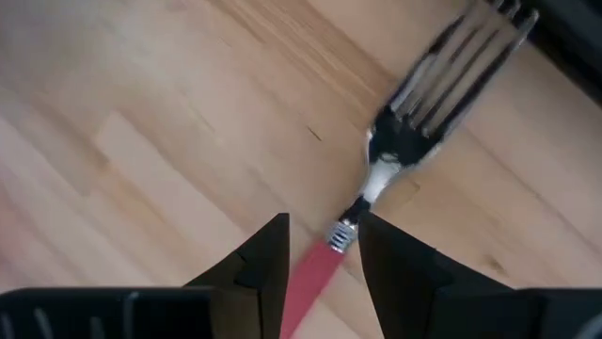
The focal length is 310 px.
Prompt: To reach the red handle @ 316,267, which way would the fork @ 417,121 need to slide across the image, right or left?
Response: left

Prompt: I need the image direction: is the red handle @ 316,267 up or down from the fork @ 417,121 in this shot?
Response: down

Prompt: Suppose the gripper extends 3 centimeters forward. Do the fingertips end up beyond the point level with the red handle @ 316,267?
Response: yes

